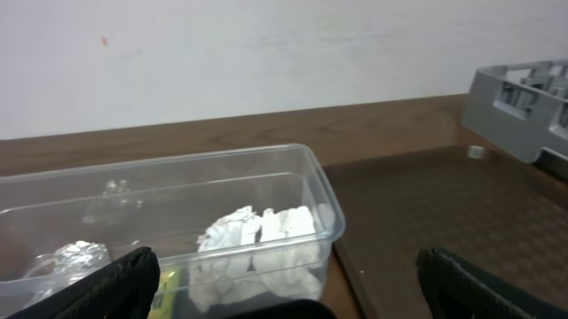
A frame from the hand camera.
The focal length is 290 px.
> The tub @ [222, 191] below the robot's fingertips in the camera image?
No
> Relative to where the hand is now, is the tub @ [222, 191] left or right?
Left
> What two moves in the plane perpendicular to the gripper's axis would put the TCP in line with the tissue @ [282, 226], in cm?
0.3 cm left, then 11.1 cm down
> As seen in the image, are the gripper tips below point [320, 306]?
No
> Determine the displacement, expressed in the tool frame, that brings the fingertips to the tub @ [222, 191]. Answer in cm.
6.9 cm left, then 9.6 cm down, then 19.4 cm forward
